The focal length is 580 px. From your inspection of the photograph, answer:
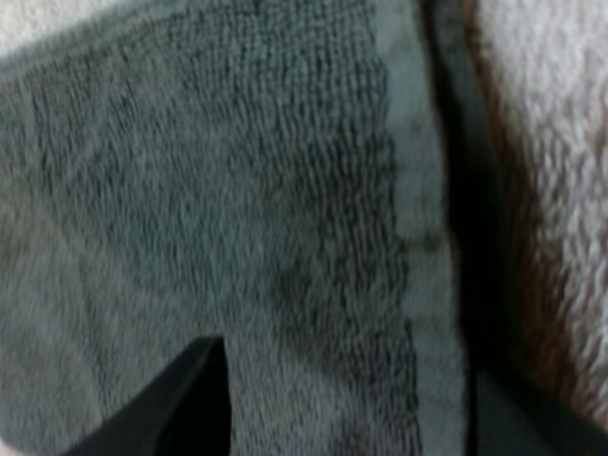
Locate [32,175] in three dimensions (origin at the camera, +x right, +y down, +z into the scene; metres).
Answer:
(-0.086, -0.019, 0.181)

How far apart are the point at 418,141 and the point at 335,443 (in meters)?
0.074

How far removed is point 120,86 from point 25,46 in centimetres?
5.0

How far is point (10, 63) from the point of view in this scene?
17.9 cm

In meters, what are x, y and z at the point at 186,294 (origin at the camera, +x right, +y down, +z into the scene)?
(-0.033, 0.015, 0.153)

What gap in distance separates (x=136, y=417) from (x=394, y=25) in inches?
2.98

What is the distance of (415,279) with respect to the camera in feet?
0.368

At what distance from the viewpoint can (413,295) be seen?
0.371 feet

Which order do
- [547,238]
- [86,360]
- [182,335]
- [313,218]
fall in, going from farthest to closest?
[86,360]
[182,335]
[313,218]
[547,238]

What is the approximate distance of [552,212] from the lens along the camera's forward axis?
9.8cm

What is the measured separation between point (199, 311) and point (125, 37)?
7.1 centimetres

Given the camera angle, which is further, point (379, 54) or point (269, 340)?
point (269, 340)

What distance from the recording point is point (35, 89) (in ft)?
0.563

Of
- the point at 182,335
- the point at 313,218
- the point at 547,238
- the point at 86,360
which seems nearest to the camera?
the point at 547,238

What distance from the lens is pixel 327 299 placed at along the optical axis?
0.404 feet

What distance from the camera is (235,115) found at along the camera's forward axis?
0.125m

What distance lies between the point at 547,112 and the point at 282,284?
0.065 metres

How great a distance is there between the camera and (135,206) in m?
0.156

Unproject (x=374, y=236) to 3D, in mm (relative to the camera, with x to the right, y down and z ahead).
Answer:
(13, 0, 114)

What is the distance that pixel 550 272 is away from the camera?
0.328 feet

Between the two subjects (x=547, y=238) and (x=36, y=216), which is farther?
(x=36, y=216)

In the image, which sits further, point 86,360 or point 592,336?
point 86,360
